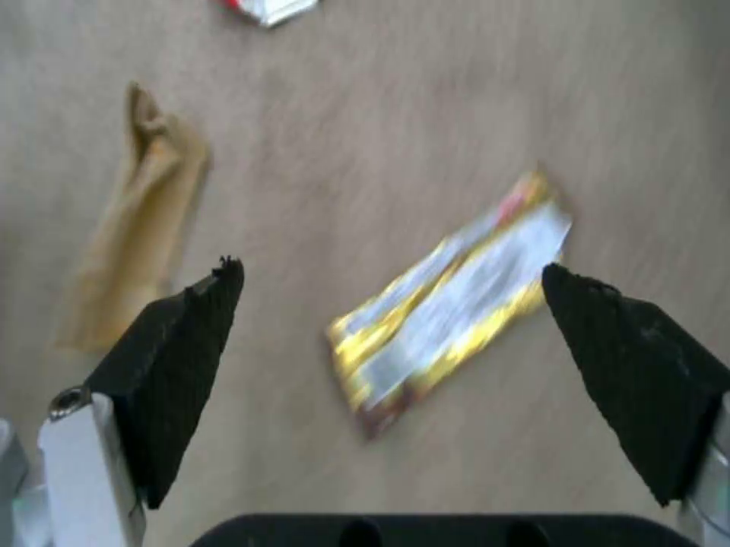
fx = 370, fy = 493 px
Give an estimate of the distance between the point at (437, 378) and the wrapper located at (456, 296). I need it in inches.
2.0
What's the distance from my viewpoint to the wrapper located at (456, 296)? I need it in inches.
11.5
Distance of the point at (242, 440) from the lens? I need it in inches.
12.0
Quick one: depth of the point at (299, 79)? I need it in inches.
15.4
